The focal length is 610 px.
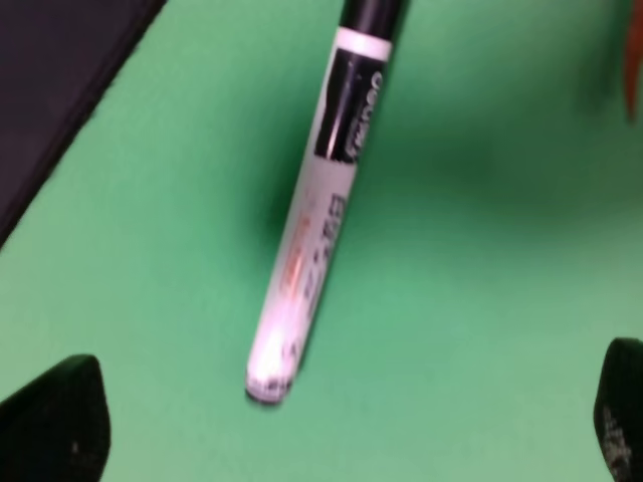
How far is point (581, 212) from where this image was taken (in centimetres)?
19.0

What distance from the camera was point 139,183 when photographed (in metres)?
0.18

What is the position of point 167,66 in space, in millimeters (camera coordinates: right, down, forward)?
(-42, -47, 169)

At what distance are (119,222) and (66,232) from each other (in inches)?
0.62

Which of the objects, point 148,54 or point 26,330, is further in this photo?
point 26,330

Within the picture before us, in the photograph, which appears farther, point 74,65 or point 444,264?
point 444,264

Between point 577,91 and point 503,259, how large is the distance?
5.4 centimetres

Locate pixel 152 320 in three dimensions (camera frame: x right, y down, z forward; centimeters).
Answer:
(-5.3, 2.6, 19.4)

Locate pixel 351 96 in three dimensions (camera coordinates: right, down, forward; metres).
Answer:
(0.008, -0.037, 0.160)

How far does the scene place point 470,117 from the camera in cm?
17.8

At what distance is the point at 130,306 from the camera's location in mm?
192

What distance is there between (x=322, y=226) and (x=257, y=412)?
0.08 m

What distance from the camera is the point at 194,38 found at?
167 mm

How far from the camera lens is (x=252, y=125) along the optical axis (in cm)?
17.5

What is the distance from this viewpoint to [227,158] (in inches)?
7.01

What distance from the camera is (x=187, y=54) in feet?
0.55

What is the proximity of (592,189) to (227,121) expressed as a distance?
111 millimetres

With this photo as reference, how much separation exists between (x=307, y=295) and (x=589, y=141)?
9.5 cm

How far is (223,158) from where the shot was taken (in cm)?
17.8

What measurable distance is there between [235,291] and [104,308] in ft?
0.13

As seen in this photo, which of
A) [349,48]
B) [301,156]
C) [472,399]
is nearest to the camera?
[349,48]

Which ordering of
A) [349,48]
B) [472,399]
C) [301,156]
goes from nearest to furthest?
[349,48] < [301,156] < [472,399]

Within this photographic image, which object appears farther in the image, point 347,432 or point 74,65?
point 347,432
